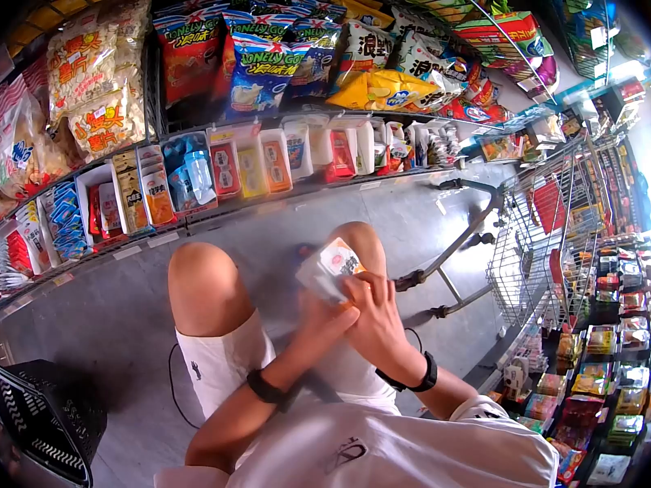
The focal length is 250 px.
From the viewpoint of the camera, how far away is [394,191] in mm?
1094

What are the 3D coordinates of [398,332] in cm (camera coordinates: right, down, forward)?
(10.9, 13.1, 34.3)

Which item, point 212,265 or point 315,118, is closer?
point 212,265

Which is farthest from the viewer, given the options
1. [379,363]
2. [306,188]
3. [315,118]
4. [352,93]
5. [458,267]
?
[458,267]

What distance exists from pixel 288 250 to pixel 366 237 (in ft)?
1.567

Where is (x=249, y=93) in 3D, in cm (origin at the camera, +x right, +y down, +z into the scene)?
(-13.8, -27.7, 38.2)

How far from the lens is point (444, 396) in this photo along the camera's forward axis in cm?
32.6

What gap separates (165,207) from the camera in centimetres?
55.0

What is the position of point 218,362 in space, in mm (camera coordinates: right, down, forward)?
(-160, 176, 318)

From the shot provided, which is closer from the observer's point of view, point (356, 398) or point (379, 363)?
point (379, 363)

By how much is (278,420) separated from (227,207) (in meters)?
0.560

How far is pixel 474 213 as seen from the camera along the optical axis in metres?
1.398

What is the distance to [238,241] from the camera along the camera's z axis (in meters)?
0.834

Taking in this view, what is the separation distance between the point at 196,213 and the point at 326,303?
0.481 meters

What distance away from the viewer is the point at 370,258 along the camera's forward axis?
447 millimetres

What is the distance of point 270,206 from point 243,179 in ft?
0.436

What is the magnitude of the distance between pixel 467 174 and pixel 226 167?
1387mm

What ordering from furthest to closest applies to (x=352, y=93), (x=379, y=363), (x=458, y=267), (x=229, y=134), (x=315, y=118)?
(x=458, y=267), (x=315, y=118), (x=352, y=93), (x=229, y=134), (x=379, y=363)

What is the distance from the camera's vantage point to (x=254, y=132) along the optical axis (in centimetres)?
42.6

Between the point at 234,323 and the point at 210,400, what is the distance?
15.4cm

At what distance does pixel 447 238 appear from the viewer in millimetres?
1214

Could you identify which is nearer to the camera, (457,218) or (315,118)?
(315,118)

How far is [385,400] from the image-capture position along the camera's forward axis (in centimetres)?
48.4
